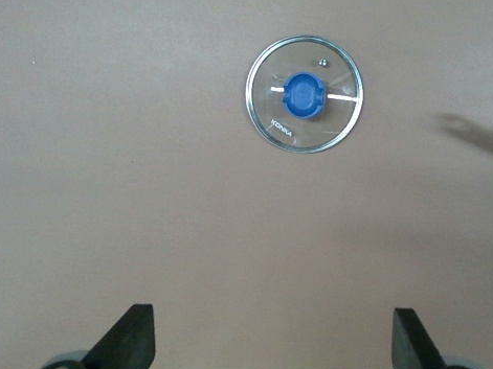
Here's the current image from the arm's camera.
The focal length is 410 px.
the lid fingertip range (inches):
16.6
